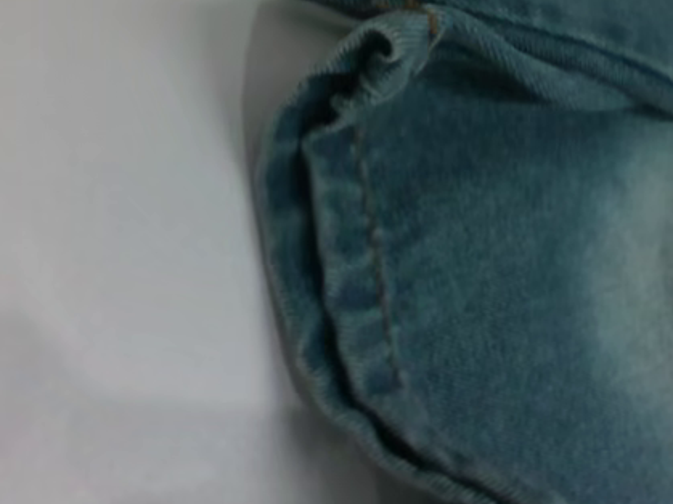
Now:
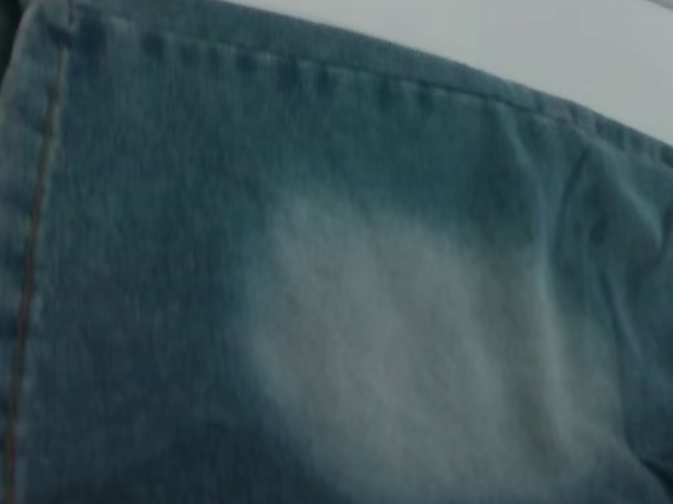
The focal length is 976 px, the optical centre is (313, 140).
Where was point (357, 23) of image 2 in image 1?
out of view
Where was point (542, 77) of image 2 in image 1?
out of view
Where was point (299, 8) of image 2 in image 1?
out of view
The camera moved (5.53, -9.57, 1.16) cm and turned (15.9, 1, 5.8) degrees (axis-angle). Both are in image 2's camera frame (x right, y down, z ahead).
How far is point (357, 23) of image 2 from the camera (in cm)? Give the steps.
Match in image 1: out of view, so can't triangulate
Estimated depth: about 37.1 cm
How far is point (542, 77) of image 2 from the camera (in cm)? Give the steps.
Match in image 1: out of view, so can't triangulate
Estimated depth: about 44.0 cm
